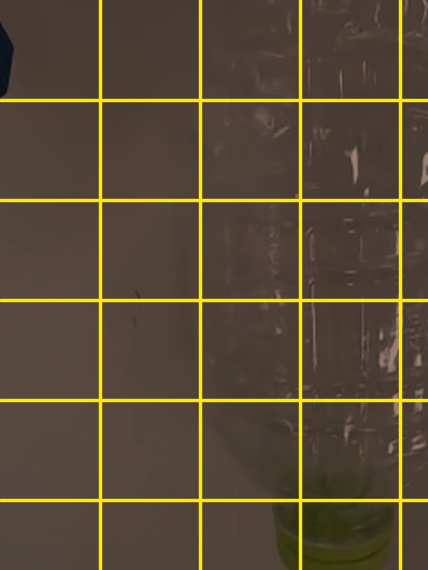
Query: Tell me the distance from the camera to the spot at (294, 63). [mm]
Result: about 134 millimeters
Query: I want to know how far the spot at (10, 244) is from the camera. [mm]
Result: about 216 millimeters
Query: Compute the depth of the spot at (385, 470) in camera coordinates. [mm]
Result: about 148 millimeters
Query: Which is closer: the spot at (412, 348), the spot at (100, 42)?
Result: the spot at (412, 348)
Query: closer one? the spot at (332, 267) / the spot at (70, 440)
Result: the spot at (332, 267)
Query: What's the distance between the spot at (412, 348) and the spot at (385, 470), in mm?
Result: about 28 millimeters
